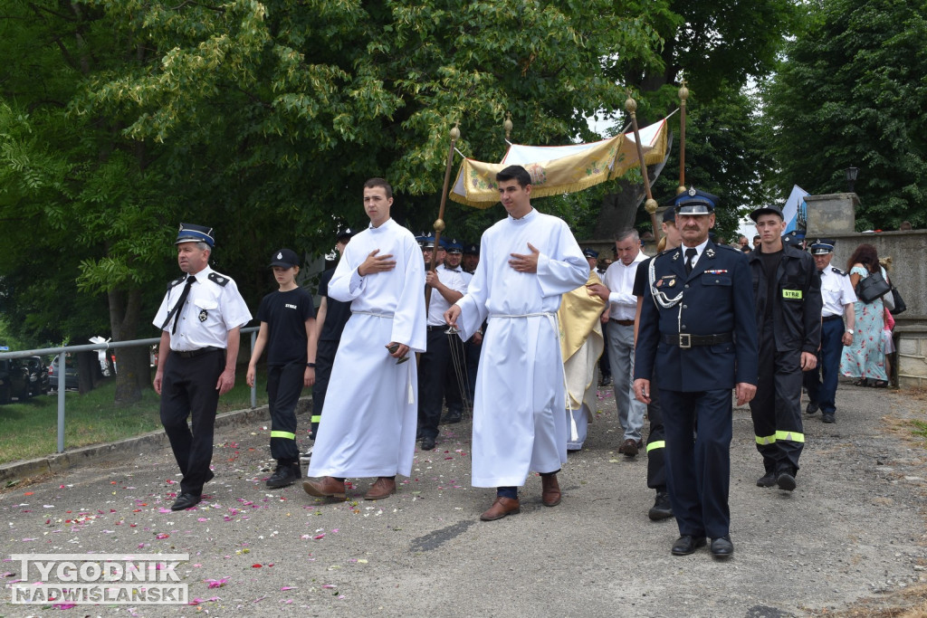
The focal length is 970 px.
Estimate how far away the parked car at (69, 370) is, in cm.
917.2
